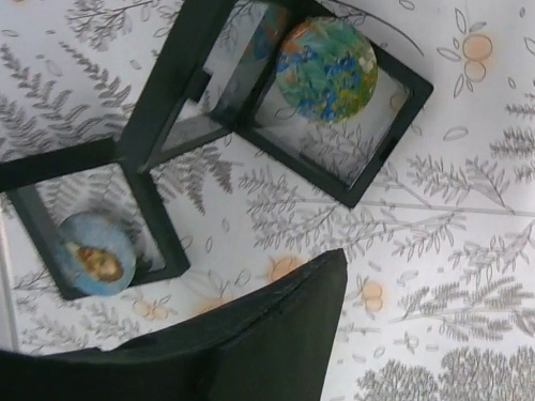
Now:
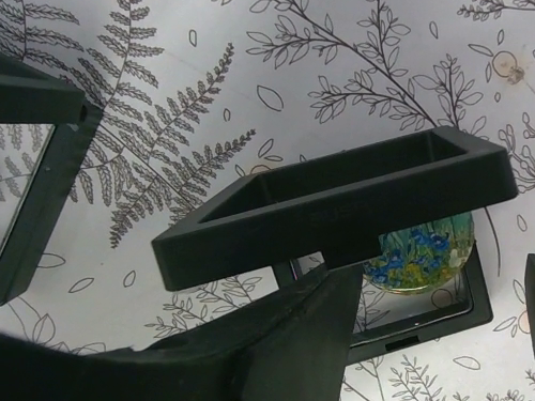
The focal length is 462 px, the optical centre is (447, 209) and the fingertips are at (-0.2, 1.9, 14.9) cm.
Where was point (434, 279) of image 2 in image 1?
[364, 89]
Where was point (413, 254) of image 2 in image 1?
[337, 83]
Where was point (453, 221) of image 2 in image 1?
[343, 41]
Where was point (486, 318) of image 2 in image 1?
[429, 92]
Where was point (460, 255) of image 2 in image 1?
[367, 59]
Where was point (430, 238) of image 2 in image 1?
[339, 64]
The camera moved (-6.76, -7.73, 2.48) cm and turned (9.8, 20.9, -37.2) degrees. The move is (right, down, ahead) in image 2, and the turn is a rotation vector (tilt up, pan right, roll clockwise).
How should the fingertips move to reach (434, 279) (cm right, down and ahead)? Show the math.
Match in image 1: (364, 89)
Lens distortion: small
Without the rotation = (364, 89) rotated by (-9.8, -20.9, 37.2) degrees = (265, 75)
Parallax in y = 75 - 279 = -204 px
Pixels from centre = 75 - 209 = -134 px
Depth = (focal length * move down - pixels from centre * move ahead) / parallax = (462 * (-7.73) - (-134) * 2.48) / (-204) = (-3571.26 - (-332.32)) / (-204) = -3238.94 / (-204) = 15.9 cm
Right of the camera = (x - centre x) * depth / focal length = (434 - 447) * 15.9 / 462 = -0.4 cm
Down from the camera = (y - centre y) * depth / focal length = (279 - 209) * 15.9 / 462 = 2.4 cm
From the fingertips = (right, down, depth) - fingertips = (-0.4, 2.4, 15.9) - (-0.2, 1.9, 14.9) = (-0.2, 0.5, 1.0) cm
Would the fingertips close on that exact spot? maybe
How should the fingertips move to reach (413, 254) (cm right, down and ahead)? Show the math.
Match in image 1: (337, 83)
Lens distortion: small
Without the rotation = (337, 83) rotated by (-9.8, -20.9, 37.2) degrees = (245, 50)
Parallax in y = 50 - 254 = -204 px
Pixels from centre = 50 - 209 = -159 px
Depth = (focal length * move down - pixels from centre * move ahead) / parallax = (462 * (-7.73) - (-159) * 2.48) / (-204) = (-3571.26 - (-394.32)) / (-204) = -3176.94 / (-204) = 15.6 cm
Right of the camera = (x - centre x) * depth / focal length = (413 - 447) * 15.6 / 462 = -1.1 cm
Down from the camera = (y - centre y) * depth / focal length = (254 - 209) * 15.6 / 462 = 1.5 cm
From the fingertips = (right, down, depth) - fingertips = (-1.1, 1.5, 15.6) - (-0.2, 1.9, 14.9) = (-0.9, -0.4, 0.7) cm
Would the fingertips close on that exact spot? maybe
